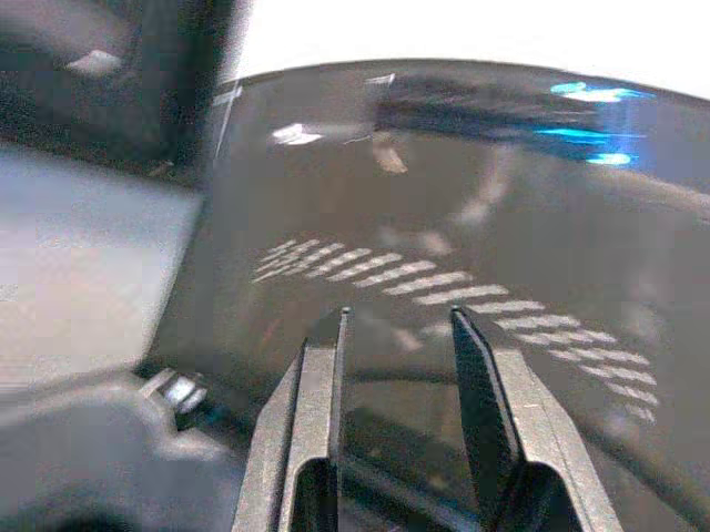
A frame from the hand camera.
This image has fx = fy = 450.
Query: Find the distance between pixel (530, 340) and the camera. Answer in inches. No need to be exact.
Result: About 11 in from the camera.
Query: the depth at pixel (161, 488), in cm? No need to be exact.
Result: Roughly 33 cm from the viewpoint.
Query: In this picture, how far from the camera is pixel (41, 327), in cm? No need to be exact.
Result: That's 49 cm.
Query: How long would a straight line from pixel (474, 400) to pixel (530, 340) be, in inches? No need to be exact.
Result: That's roughly 8 in.
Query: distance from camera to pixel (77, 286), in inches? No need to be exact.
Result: I'd say 20 in.
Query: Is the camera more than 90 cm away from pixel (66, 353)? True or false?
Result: false
